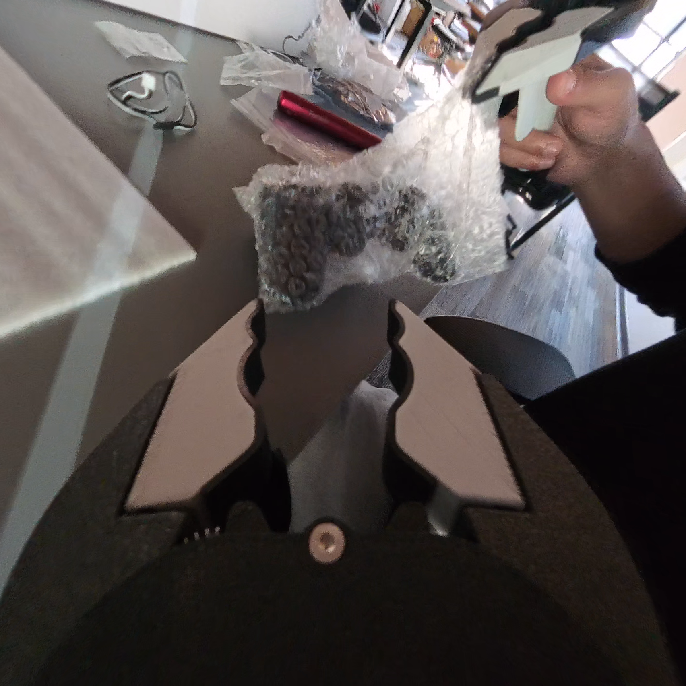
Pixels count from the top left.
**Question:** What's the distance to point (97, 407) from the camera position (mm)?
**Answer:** 130

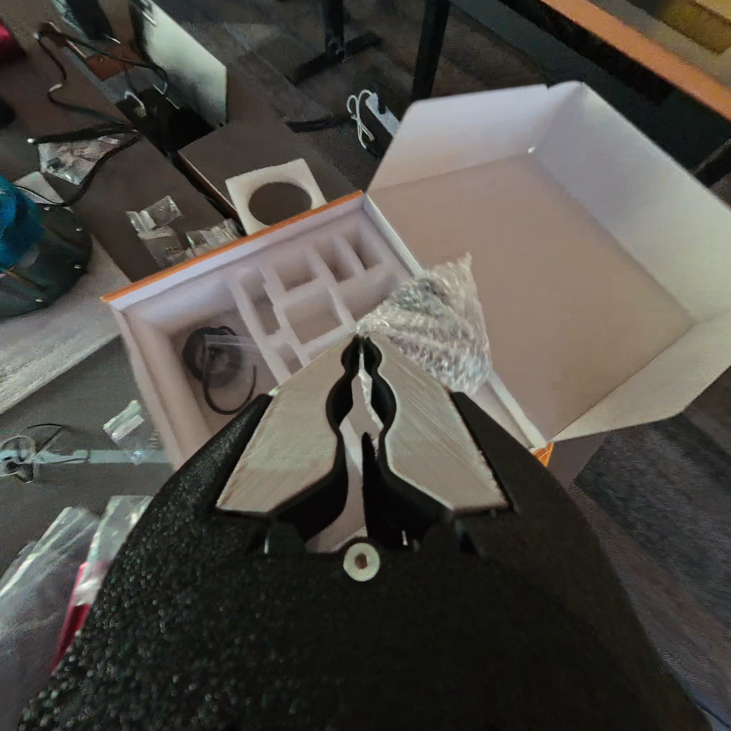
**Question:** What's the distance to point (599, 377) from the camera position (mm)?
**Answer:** 315

